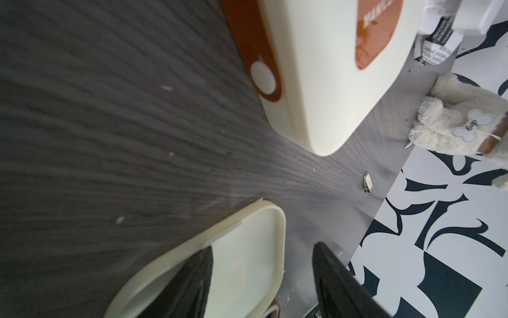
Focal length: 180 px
Let me know the depth of the lid seen at (246, 239). 116 mm, roughly.
What's the left-right separation from the fingertips to the lid seen at (246, 239)? Should be 8 mm left.
